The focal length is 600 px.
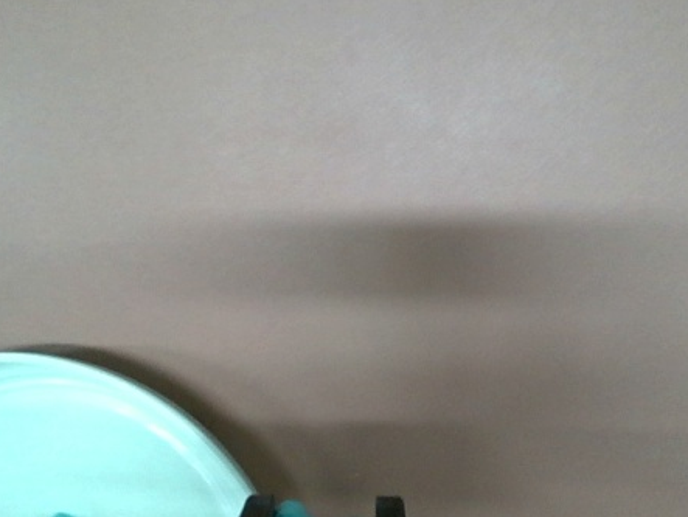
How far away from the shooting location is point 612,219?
0.686 feet

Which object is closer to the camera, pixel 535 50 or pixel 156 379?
pixel 535 50

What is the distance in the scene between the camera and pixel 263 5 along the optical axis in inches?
8.53

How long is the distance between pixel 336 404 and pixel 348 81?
0.120 metres

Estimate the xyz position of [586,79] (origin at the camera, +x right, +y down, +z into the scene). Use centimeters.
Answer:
(8.2, -6.0, 20.5)

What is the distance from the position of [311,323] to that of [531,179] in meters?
0.096

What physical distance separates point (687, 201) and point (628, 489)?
0.109 m

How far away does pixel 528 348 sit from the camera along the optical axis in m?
0.218

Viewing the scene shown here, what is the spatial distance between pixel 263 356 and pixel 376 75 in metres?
0.112

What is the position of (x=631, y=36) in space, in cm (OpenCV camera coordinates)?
(9.5, -7.3, 20.2)

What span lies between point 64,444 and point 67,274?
0.069 metres

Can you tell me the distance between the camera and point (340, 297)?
0.225 metres

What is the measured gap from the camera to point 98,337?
0.790 ft

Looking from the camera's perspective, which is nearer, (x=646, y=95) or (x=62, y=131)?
(x=646, y=95)

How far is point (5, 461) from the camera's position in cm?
24.6

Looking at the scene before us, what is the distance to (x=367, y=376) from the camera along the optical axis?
8.97 inches

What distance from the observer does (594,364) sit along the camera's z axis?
21.6cm

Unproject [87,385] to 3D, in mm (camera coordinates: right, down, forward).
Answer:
(-98, 49, 228)

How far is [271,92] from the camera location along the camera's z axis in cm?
22.0

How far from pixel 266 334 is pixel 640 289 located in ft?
0.454
